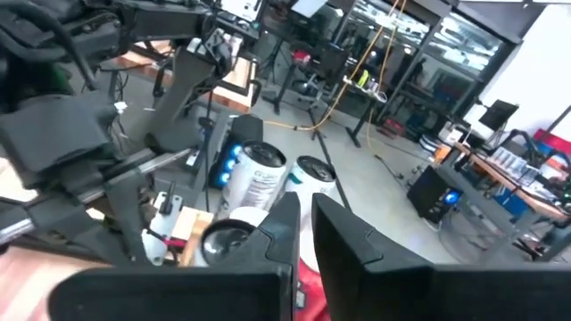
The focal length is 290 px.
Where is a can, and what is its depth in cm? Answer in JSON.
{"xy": [259, 170], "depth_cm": 31.2}
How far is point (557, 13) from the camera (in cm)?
392.7
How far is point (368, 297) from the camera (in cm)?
5.6
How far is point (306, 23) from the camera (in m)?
4.428
